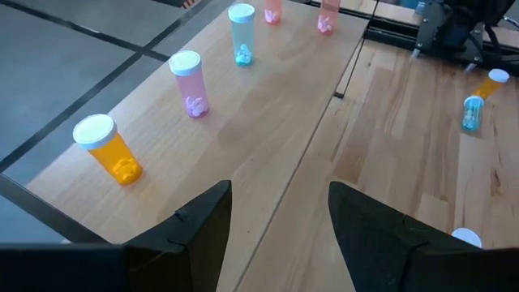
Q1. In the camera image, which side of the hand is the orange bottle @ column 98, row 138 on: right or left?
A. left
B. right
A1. A

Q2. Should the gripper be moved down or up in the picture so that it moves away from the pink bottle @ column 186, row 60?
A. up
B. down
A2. B

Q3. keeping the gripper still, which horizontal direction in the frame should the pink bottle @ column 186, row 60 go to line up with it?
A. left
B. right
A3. B

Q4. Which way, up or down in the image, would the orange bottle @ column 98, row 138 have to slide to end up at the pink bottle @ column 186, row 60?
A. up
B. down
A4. A

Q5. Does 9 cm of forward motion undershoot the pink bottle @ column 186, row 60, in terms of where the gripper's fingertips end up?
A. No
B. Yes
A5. B

